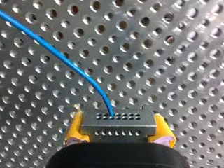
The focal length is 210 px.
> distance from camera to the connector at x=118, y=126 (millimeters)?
120
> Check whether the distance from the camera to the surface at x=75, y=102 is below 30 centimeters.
yep
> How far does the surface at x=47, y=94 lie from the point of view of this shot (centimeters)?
23
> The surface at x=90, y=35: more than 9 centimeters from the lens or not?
yep
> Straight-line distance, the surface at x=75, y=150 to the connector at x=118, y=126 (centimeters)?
4
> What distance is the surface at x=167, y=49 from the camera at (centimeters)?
20
